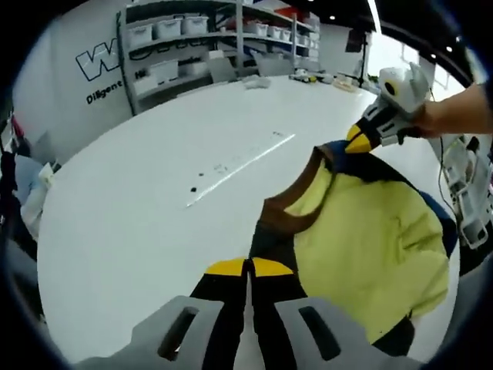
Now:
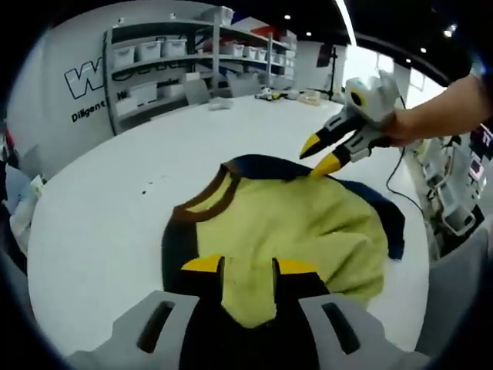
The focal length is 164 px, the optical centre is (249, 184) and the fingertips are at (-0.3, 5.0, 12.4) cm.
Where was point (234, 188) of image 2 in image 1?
[331, 185]
